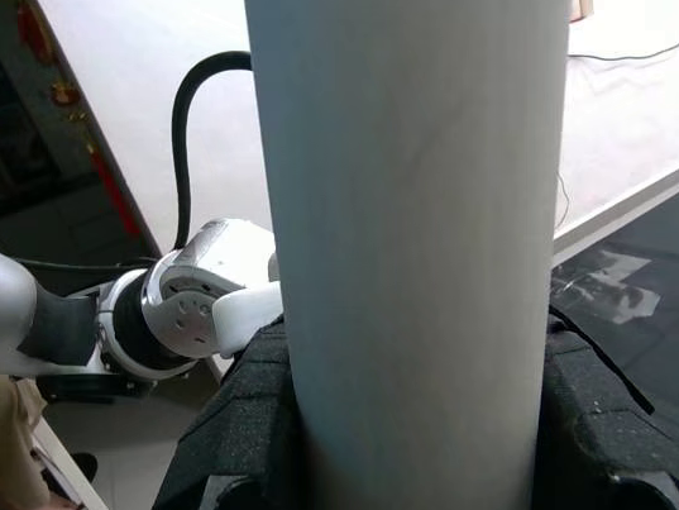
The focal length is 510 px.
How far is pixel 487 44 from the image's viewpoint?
0.05m

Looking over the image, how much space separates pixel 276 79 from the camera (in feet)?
0.19

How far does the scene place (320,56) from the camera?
0.181 ft

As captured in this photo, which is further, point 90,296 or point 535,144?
point 90,296

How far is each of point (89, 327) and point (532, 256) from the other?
11.85 inches

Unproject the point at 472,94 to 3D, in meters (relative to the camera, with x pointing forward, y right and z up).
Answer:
(0.053, 0.014, 0.017)

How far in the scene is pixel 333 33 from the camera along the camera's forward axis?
0.05m

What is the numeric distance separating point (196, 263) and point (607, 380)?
0.21 m

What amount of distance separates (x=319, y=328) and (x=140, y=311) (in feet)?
0.84

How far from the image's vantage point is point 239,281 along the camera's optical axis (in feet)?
0.81

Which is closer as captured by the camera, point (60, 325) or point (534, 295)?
point (534, 295)

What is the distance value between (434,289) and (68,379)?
306 mm

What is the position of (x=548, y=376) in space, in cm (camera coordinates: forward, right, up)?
(7.0, 2.9, -1.7)

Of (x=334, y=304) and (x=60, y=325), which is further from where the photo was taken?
(x=60, y=325)

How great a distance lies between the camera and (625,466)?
0.183 ft

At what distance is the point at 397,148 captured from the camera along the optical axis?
0.05 meters

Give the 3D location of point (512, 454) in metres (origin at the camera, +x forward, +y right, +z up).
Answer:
(0.063, 0.022, -0.025)

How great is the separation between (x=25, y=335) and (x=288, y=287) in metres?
0.27

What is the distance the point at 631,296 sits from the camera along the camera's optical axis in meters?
0.53

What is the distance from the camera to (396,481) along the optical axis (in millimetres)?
62
